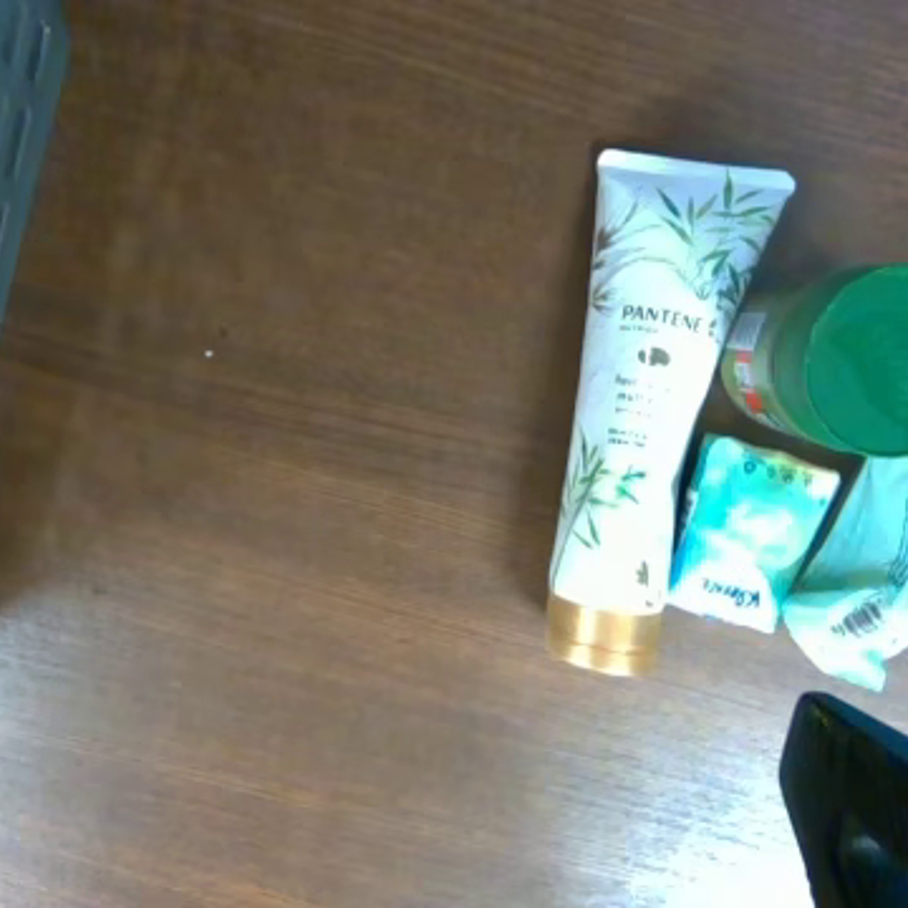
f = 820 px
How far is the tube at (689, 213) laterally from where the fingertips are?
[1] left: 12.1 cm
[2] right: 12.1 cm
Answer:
[2] right: 12.1 cm
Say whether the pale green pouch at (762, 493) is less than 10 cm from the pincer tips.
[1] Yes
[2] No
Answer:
[2] No
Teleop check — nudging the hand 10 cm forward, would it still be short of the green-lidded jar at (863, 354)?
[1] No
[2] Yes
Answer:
[2] Yes
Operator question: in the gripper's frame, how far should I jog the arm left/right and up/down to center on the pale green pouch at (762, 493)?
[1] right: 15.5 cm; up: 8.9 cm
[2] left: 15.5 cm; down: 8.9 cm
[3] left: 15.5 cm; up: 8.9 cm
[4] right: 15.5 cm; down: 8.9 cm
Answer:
[4] right: 15.5 cm; down: 8.9 cm
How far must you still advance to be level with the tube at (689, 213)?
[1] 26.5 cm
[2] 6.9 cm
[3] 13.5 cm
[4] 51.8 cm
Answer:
[1] 26.5 cm
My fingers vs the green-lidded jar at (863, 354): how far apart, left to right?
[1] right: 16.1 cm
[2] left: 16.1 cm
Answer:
[1] right: 16.1 cm
